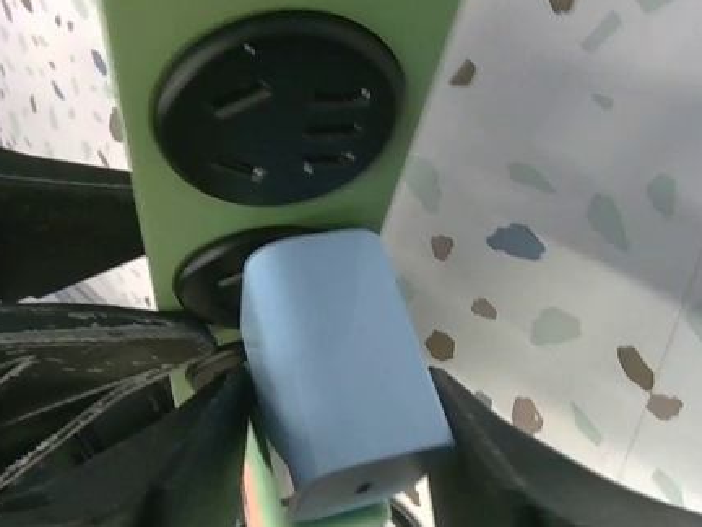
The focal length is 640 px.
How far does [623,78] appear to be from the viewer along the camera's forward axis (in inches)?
5.75

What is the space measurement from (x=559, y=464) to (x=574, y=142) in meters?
0.097

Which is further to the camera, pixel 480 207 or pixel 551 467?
pixel 480 207

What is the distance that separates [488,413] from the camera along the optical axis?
111 millimetres

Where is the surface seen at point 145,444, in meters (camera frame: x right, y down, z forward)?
(-0.031, 0.027, 0.094)

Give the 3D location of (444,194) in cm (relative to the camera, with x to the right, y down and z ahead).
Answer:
(2.9, -2.1, 20.2)

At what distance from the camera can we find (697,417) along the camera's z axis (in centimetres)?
16.6

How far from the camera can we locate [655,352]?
16.8 cm

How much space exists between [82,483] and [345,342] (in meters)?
0.045

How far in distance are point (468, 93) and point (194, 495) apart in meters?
0.131

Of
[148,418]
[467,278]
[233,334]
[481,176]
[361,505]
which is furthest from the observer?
[148,418]

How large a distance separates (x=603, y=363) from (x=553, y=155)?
0.202ft

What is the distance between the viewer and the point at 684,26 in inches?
5.22

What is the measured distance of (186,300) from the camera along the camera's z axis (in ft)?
0.419

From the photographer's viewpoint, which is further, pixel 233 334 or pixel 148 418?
pixel 148 418

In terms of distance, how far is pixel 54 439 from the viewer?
0.500 ft

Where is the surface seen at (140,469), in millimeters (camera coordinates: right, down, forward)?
(-29, 28, 85)

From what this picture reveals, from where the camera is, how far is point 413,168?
207mm

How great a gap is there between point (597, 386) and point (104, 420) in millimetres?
395

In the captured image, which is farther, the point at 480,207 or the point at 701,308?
the point at 480,207

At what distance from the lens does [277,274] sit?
0.362ft

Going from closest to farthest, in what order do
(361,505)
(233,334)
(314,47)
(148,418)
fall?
1. (314,47)
2. (361,505)
3. (233,334)
4. (148,418)

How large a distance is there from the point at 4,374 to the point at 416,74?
0.345ft
